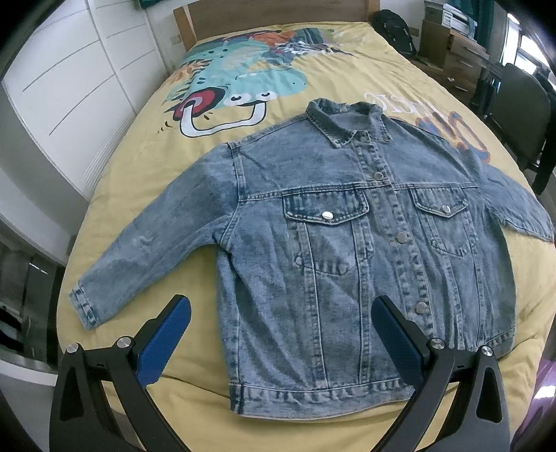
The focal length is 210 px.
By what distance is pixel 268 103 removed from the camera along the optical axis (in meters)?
0.505

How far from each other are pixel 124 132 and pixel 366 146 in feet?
4.299

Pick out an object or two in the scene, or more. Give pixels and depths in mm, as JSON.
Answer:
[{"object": "bed", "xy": [138, 194], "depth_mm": 412}, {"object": "blue denim jacket", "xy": [347, 250], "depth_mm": 289}]

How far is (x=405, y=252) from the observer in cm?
27.2

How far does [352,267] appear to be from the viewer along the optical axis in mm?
276

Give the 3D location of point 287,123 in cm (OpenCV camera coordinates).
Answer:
(1.9, -24.9, 43.8)

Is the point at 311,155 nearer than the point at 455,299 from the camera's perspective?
No

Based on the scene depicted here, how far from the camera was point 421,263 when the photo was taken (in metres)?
0.261

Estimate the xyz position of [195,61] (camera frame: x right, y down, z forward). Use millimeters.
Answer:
(-497, -1026, 893)

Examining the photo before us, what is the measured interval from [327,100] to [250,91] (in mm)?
268

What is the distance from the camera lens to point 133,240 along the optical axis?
34.4 cm

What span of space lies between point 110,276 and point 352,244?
433 millimetres

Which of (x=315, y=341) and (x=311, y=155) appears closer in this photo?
(x=315, y=341)

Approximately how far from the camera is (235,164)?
0.383 m

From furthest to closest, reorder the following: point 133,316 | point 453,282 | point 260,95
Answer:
1. point 260,95
2. point 133,316
3. point 453,282

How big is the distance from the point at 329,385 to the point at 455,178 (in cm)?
43.9

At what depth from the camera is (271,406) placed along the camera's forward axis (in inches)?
7.57

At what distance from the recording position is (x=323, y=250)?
0.961 ft
